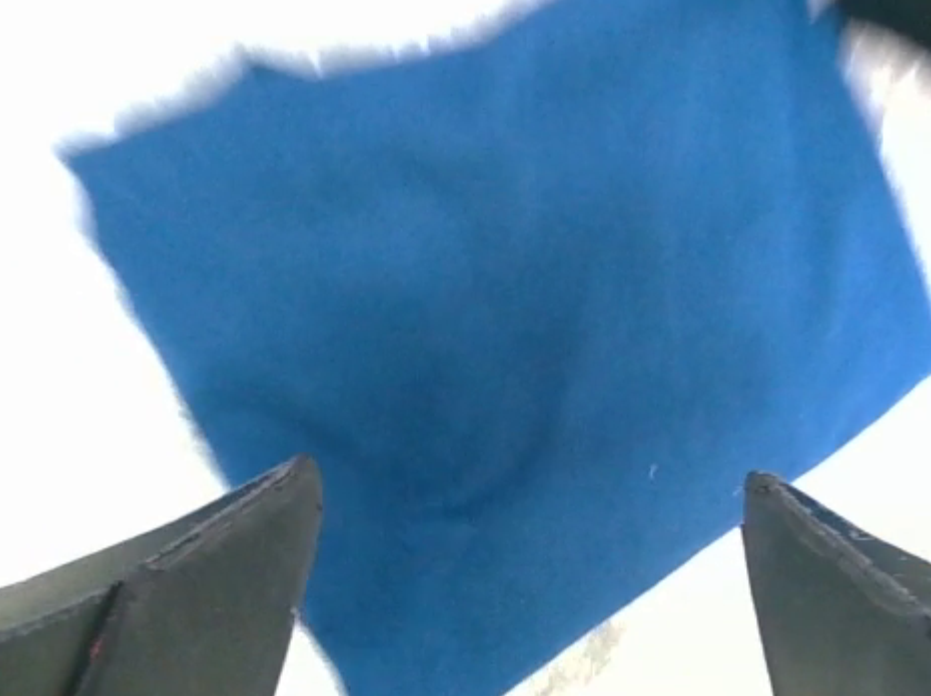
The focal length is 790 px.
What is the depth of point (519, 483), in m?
0.244
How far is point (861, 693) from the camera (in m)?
0.090
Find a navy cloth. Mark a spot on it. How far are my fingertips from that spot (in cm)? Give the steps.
Where the fingertips would meet: at (528, 486), depth ≈ 14.9 cm
Navy cloth: at (565, 273), depth ≈ 25.2 cm
Ahead = object depth - fingertip depth = 25.2 - 14.9 = 10.3 cm
Right of the fingertips ≈ 0.8 cm
Down from the fingertips ≈ -5.6 cm
Total distance = √(ahead² + right² + down²) = √(10.3² + 0.8² + (-5.6)²) = 11.8 cm
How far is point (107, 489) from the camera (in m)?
0.215
